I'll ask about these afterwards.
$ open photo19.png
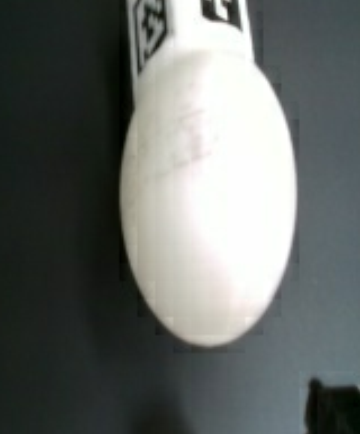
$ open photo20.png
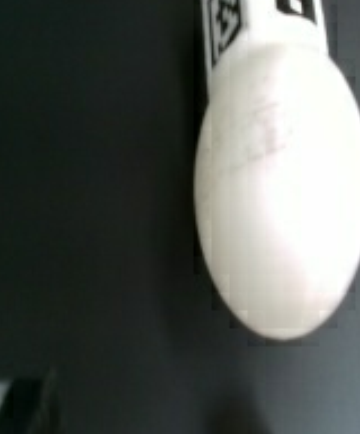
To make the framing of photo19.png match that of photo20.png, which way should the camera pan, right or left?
Left
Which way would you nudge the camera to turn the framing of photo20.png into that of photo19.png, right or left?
Right
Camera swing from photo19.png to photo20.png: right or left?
Left
